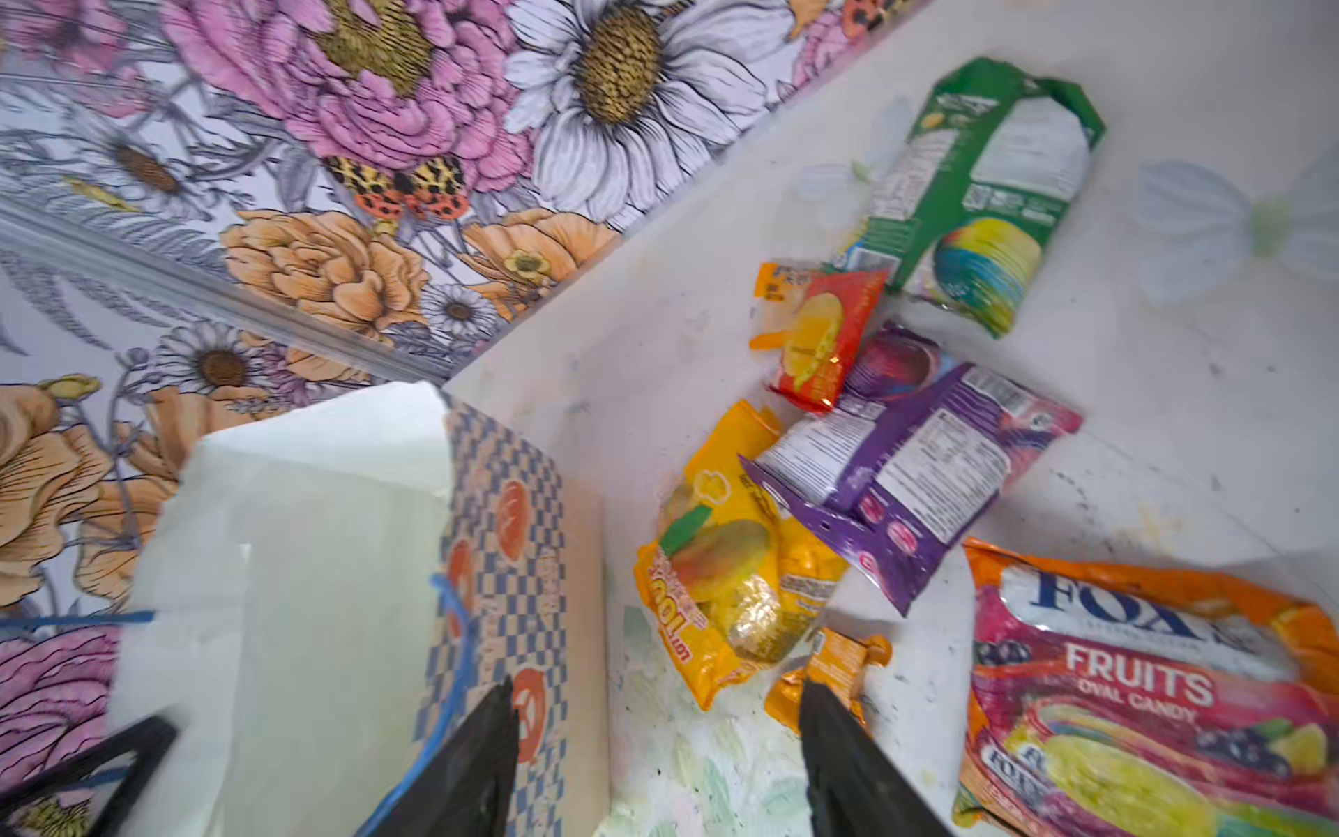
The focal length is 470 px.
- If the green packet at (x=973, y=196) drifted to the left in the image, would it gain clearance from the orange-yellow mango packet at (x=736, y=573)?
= no
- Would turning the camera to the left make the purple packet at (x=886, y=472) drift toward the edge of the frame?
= yes
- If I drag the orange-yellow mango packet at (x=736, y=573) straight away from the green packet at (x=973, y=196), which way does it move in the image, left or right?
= left
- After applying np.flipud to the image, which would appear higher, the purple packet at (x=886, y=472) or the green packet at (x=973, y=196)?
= the purple packet
